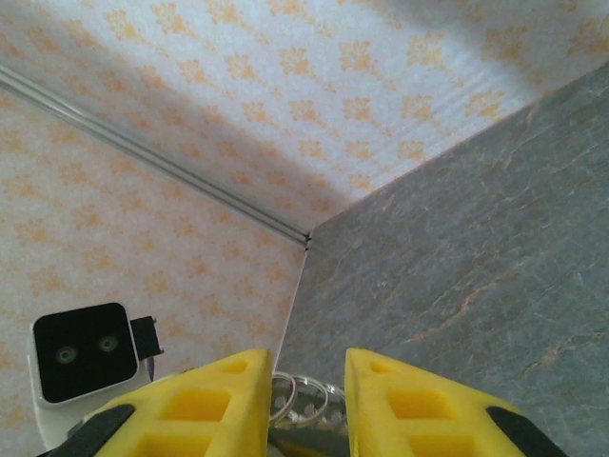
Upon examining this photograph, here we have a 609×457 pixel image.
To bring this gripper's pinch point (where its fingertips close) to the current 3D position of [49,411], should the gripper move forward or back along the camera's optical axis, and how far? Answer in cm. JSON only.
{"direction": "forward", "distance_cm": 8.2}

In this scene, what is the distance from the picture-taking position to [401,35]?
1.589 feet

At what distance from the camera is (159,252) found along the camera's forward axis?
80.5 cm

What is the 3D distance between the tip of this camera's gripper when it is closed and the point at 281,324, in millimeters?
841

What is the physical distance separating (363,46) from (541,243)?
0.338 metres

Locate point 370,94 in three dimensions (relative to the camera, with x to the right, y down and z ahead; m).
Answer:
(0.097, -0.203, 0.576)

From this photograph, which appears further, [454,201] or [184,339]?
[184,339]

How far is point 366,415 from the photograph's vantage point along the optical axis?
0.063 meters

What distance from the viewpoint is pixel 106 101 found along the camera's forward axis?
0.747 meters

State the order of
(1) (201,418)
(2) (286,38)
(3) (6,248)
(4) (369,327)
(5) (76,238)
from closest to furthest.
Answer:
1. (1) (201,418)
2. (2) (286,38)
3. (4) (369,327)
4. (3) (6,248)
5. (5) (76,238)

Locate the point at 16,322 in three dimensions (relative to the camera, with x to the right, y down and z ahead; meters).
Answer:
(-0.507, 0.168, 0.640)

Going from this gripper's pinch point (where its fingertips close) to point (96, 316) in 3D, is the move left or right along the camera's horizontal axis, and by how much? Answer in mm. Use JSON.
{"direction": "left", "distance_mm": 107}

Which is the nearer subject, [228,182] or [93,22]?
[93,22]

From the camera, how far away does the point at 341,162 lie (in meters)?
0.728

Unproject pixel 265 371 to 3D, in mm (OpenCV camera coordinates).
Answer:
(-9, 32, 81)

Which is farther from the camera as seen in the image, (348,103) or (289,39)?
(348,103)

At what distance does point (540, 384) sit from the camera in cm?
33.6

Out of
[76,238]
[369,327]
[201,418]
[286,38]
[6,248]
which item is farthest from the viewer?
[76,238]

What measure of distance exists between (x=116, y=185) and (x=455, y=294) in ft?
2.320

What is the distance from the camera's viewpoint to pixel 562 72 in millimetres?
467

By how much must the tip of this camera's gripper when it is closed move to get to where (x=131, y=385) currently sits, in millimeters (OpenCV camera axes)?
(-89, 45, 91)

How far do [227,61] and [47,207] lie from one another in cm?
46.0

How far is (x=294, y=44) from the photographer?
1.758ft

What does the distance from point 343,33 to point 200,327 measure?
634 millimetres

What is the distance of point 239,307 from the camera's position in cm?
86.3

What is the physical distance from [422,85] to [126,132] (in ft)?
2.075

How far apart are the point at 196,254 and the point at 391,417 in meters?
0.832
